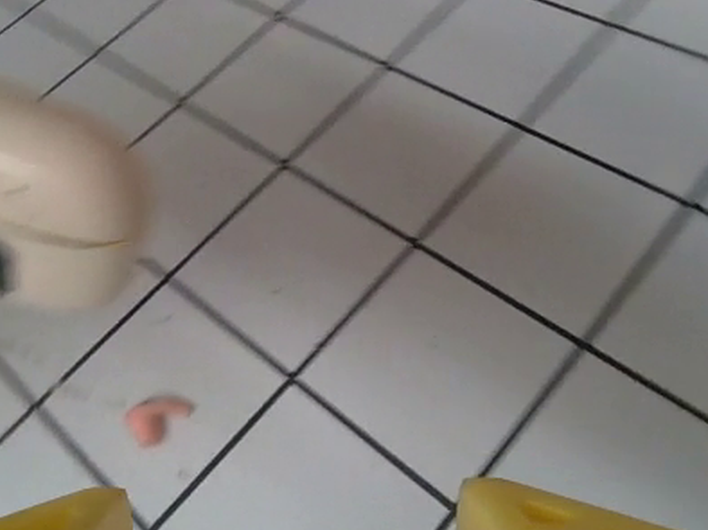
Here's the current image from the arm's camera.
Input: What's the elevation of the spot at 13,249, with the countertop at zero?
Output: Its height is 23.7 centimetres.
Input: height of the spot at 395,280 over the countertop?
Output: It's 0.0 centimetres up.
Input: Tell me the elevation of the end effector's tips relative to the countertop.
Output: I'd estimate 23.3 centimetres.
